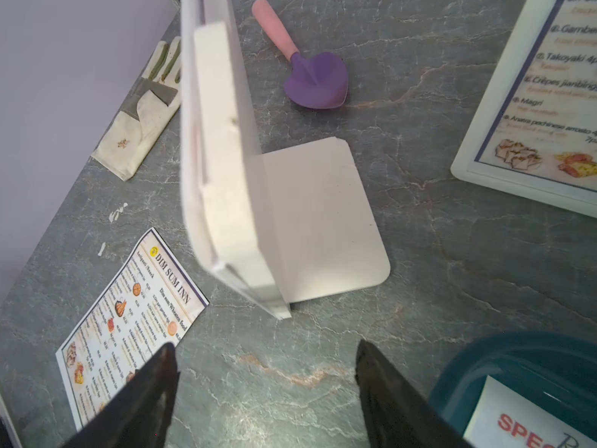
Before grasping the purple trowel, what lateral and vertical alignment move is needed?
Options: right 60 millimeters; down 82 millimeters | left 60 millimeters; up 82 millimeters | right 60 millimeters; up 82 millimeters | left 60 millimeters; down 82 millimeters
right 60 millimeters; up 82 millimeters

Give the lateral move that would center the gripper on the white plastic menu holder at x=320, y=235.
Options: right 53 millimeters | left 53 millimeters
right 53 millimeters

If the hand keeps moving straight where it points, how far until the fingertips are level with the white plastic menu holder at x=320, y=235?
Options: 218 millimeters | 79 millimeters | 110 millimeters | 155 millimeters
155 millimeters

How far in front of the end effector tip, along its axis, is the purple trowel?
Options: 277 millimeters | 190 millimeters | 589 millimeters | 404 millimeters
277 millimeters

